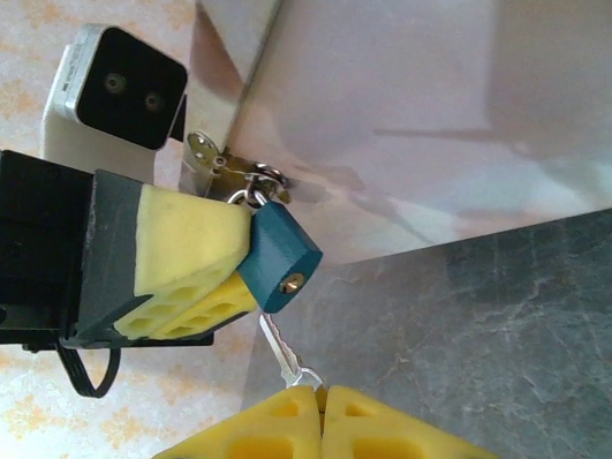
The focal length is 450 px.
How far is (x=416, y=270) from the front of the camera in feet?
0.816

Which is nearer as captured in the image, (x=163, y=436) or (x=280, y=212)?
(x=280, y=212)

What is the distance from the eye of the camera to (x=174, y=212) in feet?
0.463

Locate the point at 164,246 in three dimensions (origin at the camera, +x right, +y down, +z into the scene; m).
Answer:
(-0.043, 0.005, 0.140)

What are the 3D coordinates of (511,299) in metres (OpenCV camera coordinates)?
(0.081, 0.027, 0.172)

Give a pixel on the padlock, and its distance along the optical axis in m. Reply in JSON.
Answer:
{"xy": [276, 257], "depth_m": 0.131}

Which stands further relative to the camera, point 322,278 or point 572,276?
point 322,278

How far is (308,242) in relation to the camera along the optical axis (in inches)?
5.12

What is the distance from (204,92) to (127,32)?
0.080 m

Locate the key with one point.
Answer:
[284, 353]

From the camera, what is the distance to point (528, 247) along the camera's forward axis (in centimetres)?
17.0

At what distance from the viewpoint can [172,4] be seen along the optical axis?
0.735 meters

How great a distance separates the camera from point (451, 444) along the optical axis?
66 millimetres

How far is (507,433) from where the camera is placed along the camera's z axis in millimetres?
158

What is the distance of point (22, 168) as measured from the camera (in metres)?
0.163

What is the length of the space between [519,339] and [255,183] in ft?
0.367

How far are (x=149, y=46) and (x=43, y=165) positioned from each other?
6.5cm

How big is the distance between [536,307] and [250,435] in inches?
5.00

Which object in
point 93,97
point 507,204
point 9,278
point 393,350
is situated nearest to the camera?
point 507,204
